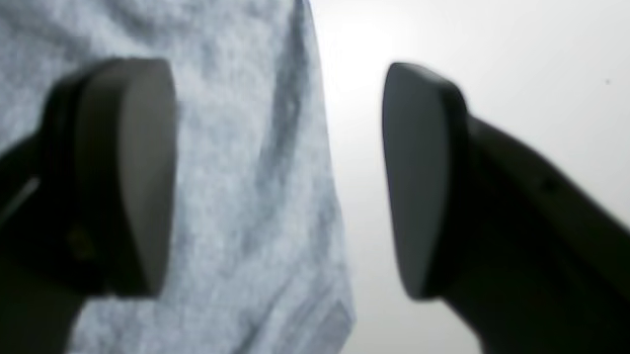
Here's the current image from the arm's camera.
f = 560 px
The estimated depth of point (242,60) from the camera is 250 mm.
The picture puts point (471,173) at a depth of 87 mm.
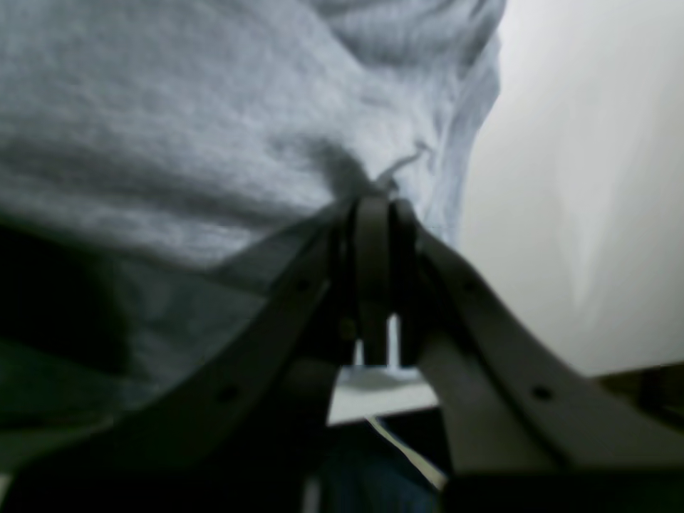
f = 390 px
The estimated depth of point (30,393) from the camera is 145 mm.
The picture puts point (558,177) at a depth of 274 mm.
